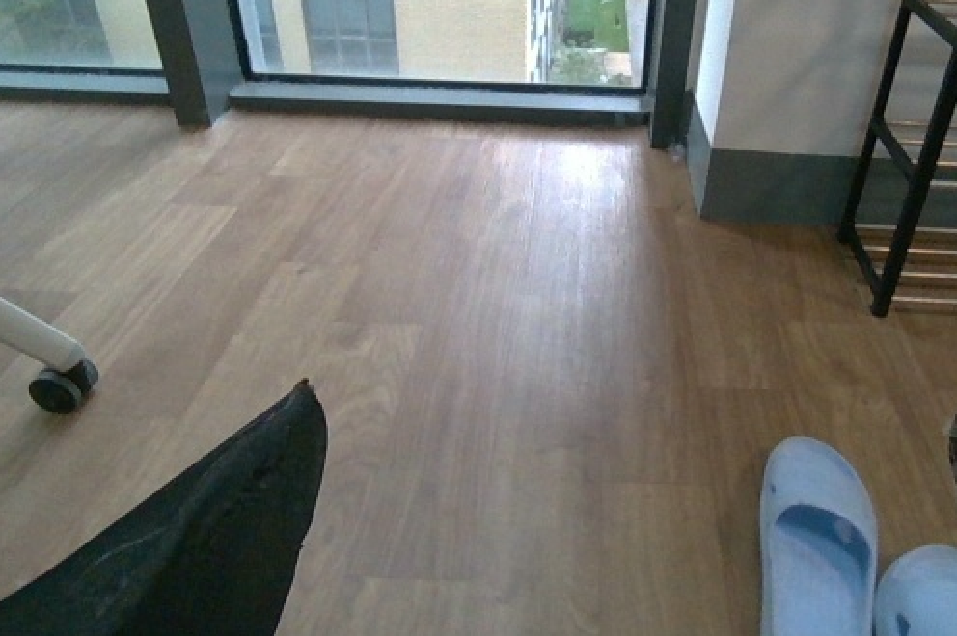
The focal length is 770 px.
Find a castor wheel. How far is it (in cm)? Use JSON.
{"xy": [58, 388], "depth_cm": 77.6}
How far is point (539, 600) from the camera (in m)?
0.621
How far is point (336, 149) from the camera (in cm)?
135.9
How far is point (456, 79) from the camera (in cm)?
151.1
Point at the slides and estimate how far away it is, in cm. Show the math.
Location: (819, 561)
Edge pixels: (763, 570), (876, 570)
Size in the image = 876 - 763 = 113 px
True size ~ 8.9 cm
Distance = focal length * true size / size in the image = 770 * 8.9 / 113 = 60.6 cm
